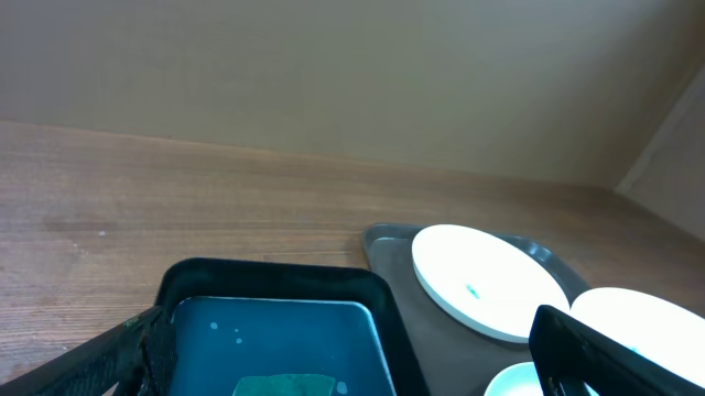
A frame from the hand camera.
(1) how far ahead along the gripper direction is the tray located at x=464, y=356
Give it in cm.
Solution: About 15.8 centimeters.
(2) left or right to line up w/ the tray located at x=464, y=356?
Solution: Right.
